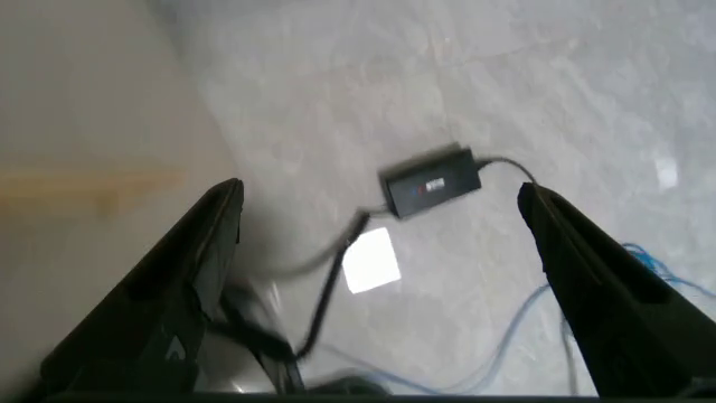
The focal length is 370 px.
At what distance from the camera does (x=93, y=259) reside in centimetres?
70.5

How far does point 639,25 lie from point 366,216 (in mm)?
812

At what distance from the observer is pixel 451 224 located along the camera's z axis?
848 mm

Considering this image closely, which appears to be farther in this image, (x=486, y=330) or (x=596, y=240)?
(x=486, y=330)

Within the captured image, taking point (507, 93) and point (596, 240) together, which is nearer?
point (596, 240)

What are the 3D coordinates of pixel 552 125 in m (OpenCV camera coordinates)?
(0.471, -0.178, 0.877)

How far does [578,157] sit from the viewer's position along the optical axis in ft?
2.969

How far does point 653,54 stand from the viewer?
903 mm

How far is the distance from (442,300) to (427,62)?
1.795ft

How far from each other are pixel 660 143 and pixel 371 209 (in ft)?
2.586

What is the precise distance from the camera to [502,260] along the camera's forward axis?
0.895 meters

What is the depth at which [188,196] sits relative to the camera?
726 mm

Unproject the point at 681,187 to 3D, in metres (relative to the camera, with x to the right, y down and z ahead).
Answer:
(0.880, -0.034, 0.982)

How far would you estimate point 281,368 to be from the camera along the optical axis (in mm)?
603

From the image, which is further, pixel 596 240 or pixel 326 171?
pixel 326 171

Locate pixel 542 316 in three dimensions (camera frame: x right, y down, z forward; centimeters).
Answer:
(48.3, 30.1, 94.8)

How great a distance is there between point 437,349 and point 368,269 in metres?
0.279

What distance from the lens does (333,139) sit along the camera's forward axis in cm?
77.8

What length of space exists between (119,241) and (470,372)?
861 millimetres

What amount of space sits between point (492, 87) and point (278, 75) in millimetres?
478

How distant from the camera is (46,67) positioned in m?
0.644
